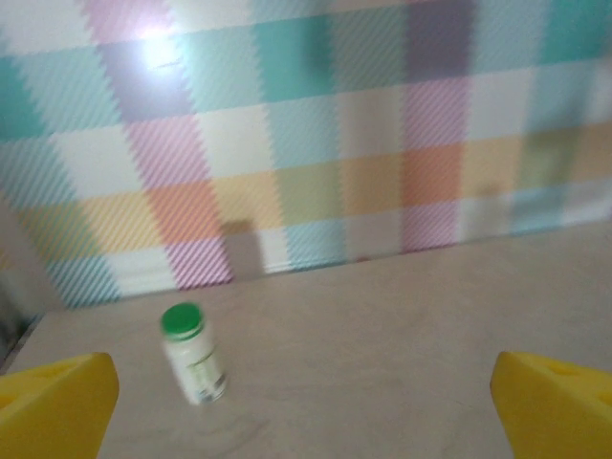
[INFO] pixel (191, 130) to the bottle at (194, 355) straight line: 27 centimeters
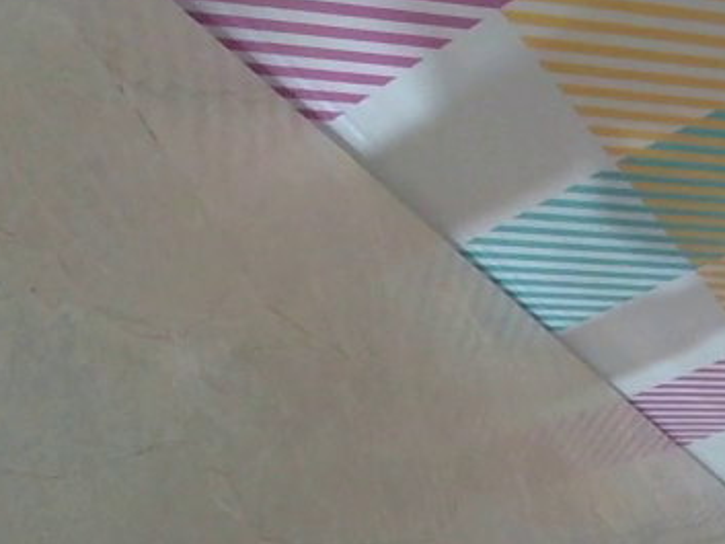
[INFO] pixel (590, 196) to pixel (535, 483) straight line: 12 centimeters
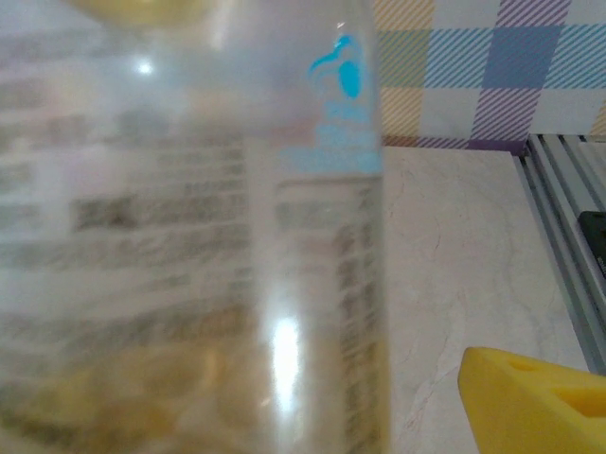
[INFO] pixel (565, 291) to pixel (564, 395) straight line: 38 centimeters
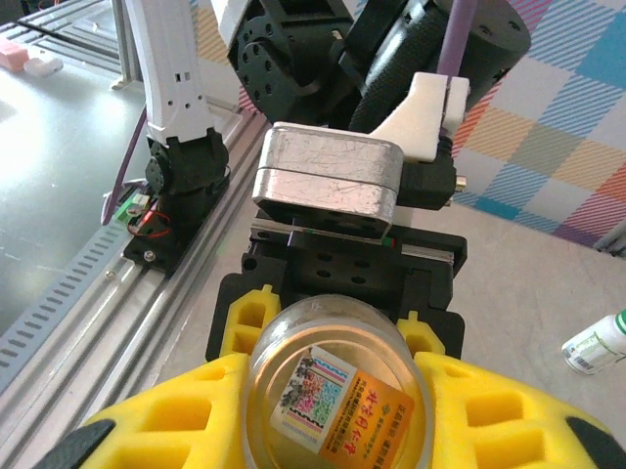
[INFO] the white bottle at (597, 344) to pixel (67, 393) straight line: 62 centimeters
